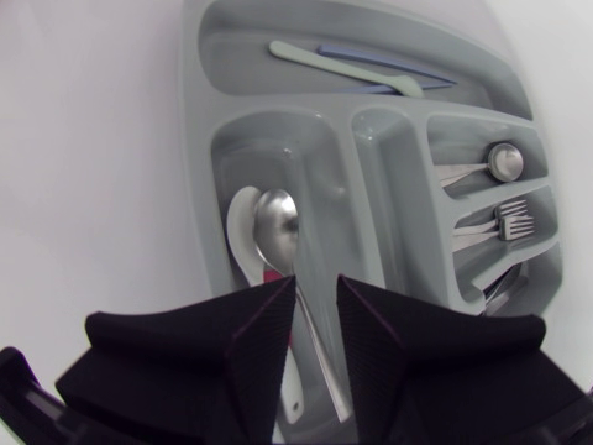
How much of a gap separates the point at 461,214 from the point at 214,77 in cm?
16.6

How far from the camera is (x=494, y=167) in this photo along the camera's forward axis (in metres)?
0.232

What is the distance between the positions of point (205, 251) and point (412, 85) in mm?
198

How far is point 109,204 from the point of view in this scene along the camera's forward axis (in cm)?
11.8

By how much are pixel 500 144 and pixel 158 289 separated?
33.2 centimetres

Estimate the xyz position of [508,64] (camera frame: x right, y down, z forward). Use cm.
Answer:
(24.2, -18.2, 21.7)

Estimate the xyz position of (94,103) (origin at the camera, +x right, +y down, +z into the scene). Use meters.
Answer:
(-0.114, -0.063, 0.115)

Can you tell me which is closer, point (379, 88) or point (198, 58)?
point (198, 58)

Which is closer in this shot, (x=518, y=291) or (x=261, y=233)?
(x=261, y=233)

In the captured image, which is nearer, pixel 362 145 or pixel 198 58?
pixel 198 58

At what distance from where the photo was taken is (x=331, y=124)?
0.404ft

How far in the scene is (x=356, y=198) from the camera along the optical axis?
0.404 feet

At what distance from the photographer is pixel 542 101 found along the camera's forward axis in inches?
14.98

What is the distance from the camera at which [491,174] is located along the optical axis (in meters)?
0.238

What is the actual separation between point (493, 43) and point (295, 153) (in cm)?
50.3

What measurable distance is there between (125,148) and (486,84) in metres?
0.373

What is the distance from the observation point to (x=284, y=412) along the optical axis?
13.2 cm

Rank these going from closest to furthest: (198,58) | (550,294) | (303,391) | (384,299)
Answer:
(384,299) → (198,58) → (303,391) → (550,294)

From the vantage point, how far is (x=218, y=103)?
109 millimetres

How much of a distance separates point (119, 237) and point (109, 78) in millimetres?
91

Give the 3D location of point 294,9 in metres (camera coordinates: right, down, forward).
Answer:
(-0.004, -0.131, 0.137)

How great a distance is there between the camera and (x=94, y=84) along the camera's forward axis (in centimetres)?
11.5

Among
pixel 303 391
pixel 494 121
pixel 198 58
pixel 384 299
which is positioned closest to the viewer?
pixel 384 299
